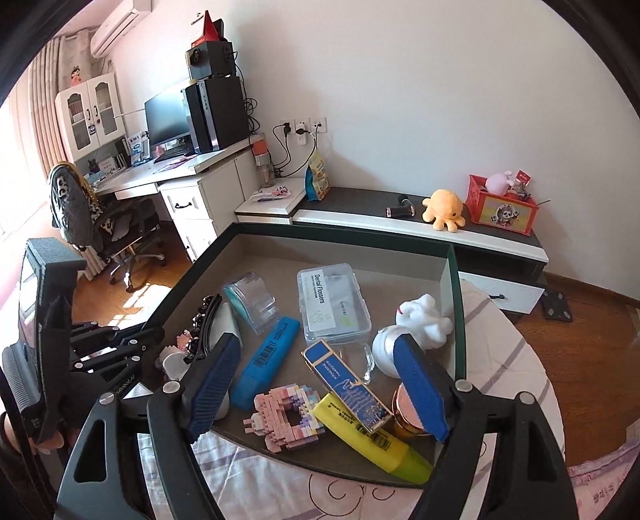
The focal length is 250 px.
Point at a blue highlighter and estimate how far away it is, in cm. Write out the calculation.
Position in the image: (265, 362)
Edge pixels: (252, 355), (278, 370)
Size in pixels = sqrt((278 - 252)^2 + (370 - 355)^2) = 30 px
True size ≈ 2.7 cm
Depth = focal length * true size / size in pixels = 250 * 2.7 / 30 = 22.5 cm
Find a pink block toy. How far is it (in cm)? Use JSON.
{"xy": [286, 416], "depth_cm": 16.5}
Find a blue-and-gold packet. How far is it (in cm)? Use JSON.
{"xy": [343, 388], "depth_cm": 15.4}
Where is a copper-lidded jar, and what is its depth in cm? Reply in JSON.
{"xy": [407, 412], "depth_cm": 12.8}
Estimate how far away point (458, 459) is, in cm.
4.2
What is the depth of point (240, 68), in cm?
94.7
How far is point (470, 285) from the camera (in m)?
0.271
